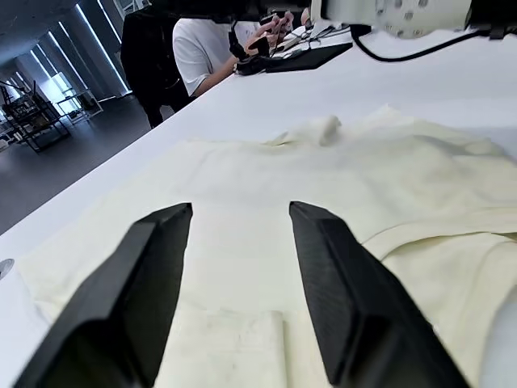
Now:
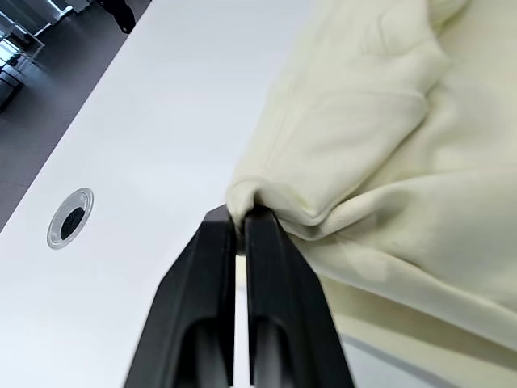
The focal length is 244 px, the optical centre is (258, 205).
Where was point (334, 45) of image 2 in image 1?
hidden
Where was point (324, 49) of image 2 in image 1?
hidden
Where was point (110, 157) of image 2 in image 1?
[53, 234]
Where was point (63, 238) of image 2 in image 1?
out of view
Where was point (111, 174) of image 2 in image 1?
[45, 246]
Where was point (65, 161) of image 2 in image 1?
[29, 226]
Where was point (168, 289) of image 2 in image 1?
on the gripper
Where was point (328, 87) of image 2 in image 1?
hidden
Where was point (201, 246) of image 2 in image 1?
on the gripper
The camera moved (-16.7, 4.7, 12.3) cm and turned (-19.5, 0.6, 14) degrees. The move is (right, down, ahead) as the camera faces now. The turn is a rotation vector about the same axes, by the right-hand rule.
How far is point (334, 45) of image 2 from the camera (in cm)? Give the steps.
Match in image 1: hidden, so can't triangulate
Estimated depth ≈ 17.8 cm
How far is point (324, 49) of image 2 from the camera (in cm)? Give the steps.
Match in image 1: hidden, so can't triangulate
Estimated depth ≈ 18.2 cm
